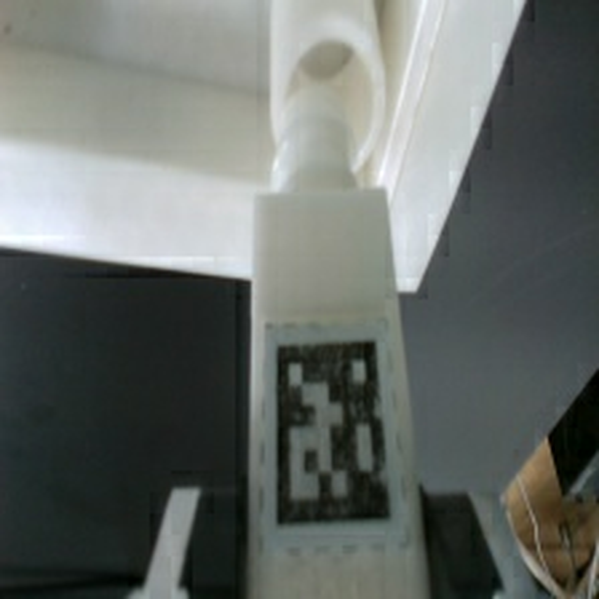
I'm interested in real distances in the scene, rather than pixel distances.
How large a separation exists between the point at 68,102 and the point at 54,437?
165 mm

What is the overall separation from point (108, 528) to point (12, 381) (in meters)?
0.117

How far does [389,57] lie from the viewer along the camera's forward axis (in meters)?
0.130

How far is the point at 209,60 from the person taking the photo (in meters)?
0.143

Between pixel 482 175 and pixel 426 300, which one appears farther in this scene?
pixel 426 300

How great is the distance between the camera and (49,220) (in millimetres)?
134

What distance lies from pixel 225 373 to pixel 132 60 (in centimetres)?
11.5

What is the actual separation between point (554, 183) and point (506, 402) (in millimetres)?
105

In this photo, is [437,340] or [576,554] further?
[576,554]

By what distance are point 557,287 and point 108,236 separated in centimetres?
20.7

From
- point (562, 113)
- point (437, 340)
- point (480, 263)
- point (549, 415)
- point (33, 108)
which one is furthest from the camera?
point (549, 415)

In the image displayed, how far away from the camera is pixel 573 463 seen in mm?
1025

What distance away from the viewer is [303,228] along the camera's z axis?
8.2cm

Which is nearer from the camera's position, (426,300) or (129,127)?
(129,127)

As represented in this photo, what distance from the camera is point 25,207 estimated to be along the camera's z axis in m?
0.131

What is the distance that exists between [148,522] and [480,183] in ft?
0.864

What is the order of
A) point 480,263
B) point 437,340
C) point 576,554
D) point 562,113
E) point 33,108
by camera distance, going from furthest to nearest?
1. point 576,554
2. point 437,340
3. point 480,263
4. point 562,113
5. point 33,108

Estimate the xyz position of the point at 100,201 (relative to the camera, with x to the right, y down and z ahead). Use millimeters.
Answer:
(-64, -16, 133)

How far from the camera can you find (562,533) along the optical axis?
6.835 ft

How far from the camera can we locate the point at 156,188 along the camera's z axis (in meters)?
0.132

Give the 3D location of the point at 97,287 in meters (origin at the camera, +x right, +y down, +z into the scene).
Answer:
(-0.095, -0.002, 0.195)

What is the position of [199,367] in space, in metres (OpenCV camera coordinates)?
(-0.057, 0.022, 0.229)

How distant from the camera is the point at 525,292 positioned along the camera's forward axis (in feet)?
0.703
